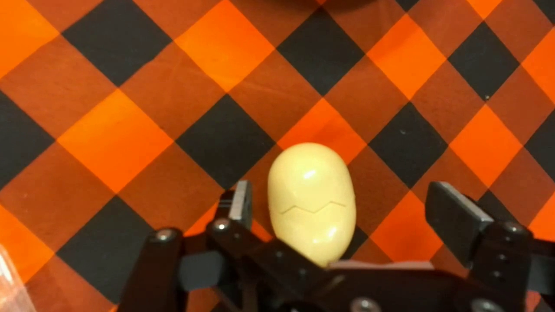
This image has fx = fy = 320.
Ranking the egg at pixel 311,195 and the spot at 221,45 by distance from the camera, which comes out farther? The spot at 221,45
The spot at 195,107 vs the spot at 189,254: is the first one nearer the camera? No
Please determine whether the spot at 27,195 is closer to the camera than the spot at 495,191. Yes
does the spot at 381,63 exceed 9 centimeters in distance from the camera Yes
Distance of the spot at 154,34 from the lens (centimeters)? 18.1 centimeters
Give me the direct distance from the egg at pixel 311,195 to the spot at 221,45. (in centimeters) 10.3 centimeters
